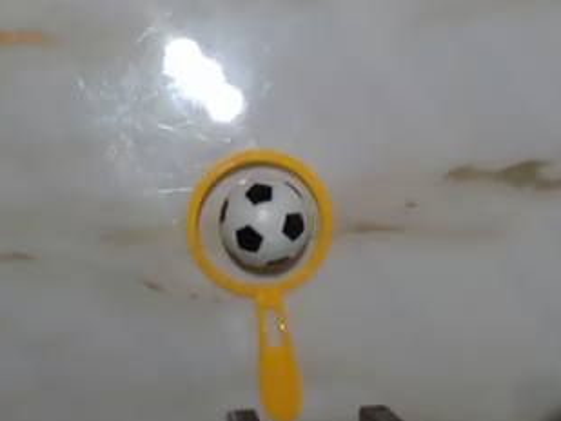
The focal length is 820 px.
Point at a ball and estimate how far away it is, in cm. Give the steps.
Pixel: (264, 207)
Endpoints: (259, 180), (268, 267)
Apparent size = sqrt((268 - 259)**2 + (267 - 180)**2) = 87 px
Physical size ~ 3.3 cm
Depth = focal length * physical size / apparent size = 820 * 3.3 / 87 = 31.1 cm
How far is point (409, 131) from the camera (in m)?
0.34
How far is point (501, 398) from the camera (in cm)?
33.3
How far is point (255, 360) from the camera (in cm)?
33.9
